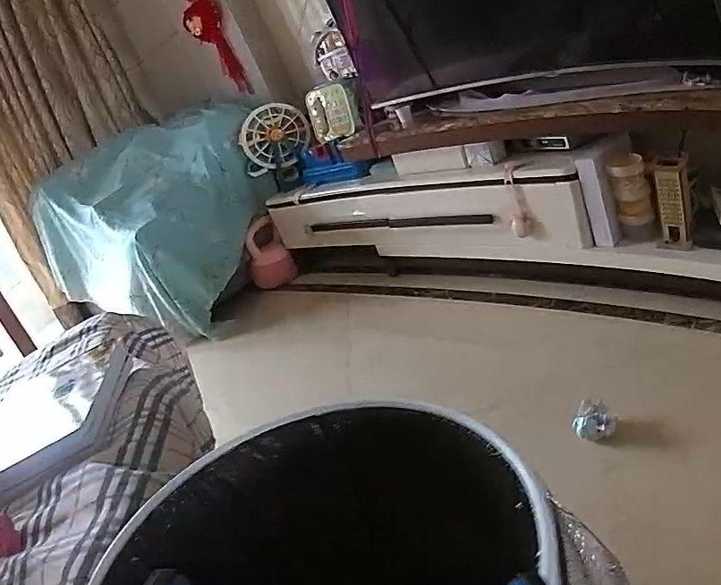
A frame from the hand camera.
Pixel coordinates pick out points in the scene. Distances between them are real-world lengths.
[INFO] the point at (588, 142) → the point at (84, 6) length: 8 ft
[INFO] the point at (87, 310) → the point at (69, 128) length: 3 ft
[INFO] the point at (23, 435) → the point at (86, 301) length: 7 ft
